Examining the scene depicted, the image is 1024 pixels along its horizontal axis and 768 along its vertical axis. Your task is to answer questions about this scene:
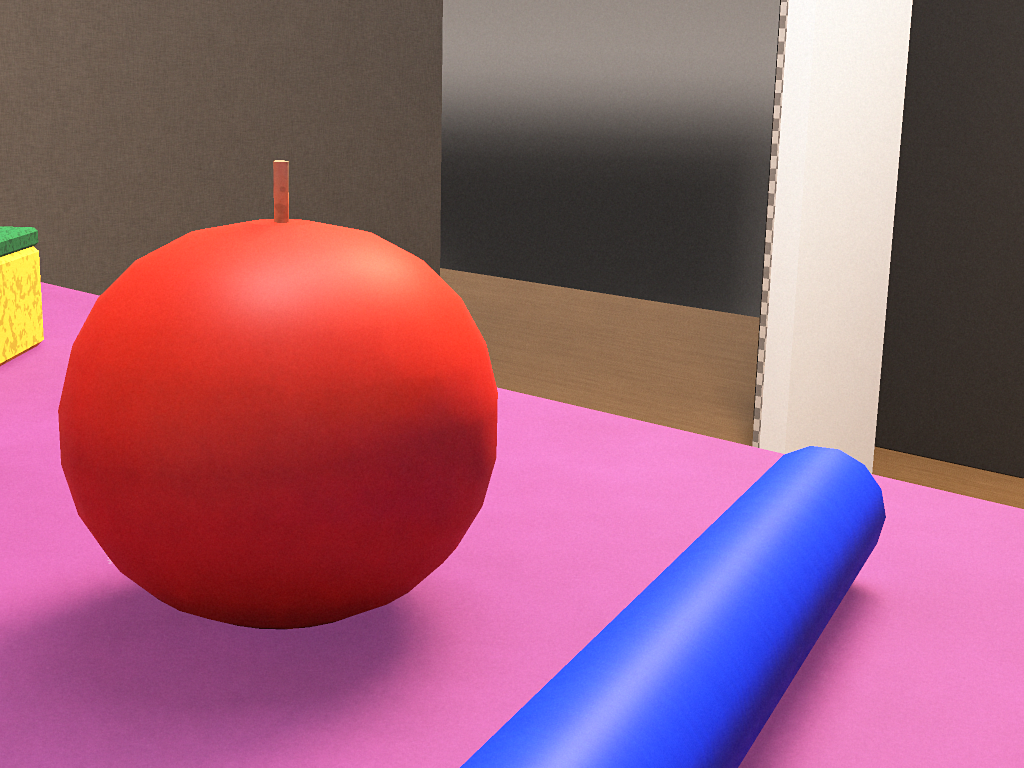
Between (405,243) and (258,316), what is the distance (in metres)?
5.18

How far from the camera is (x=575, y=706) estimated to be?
5.82 inches

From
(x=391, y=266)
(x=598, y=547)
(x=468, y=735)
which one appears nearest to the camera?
(x=468, y=735)

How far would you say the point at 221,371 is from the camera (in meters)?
0.20

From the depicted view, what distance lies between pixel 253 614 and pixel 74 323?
1.061 ft

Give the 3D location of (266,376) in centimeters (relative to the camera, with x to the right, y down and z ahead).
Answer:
(-3.6, -0.1, 19.6)

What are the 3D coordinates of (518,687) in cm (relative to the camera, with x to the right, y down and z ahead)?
(0.1, 4.8, 20.9)

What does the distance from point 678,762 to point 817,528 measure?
0.08 m

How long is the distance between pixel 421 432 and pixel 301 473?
20mm

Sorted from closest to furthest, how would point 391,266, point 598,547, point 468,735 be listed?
point 468,735, point 391,266, point 598,547

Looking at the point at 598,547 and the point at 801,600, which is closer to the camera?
the point at 801,600

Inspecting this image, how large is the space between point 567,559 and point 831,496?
58mm

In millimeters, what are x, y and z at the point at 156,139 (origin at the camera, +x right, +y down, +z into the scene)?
(-1097, -754, 4107)

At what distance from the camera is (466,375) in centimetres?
21.5

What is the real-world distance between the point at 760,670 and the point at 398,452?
63mm

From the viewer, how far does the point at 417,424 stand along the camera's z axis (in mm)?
205

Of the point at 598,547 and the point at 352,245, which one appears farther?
the point at 598,547

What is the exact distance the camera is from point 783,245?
1.44m

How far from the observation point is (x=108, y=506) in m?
0.20

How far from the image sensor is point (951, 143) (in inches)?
126.02

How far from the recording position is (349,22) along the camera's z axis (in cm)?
484.2

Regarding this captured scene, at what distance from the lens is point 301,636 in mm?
227
